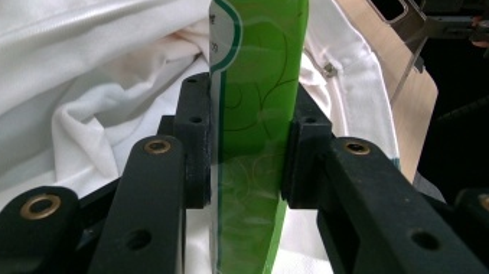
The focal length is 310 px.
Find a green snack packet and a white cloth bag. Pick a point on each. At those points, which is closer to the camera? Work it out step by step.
Green snack packet: at (258, 10), depth ≈ 7.5 cm
White cloth bag: at (59, 12), depth ≈ 14.0 cm
Depths: 7.5 < 14.0
Closer to the camera: green snack packet
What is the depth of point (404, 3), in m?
0.40
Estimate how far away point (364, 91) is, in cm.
20.4
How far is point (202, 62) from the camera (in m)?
0.24
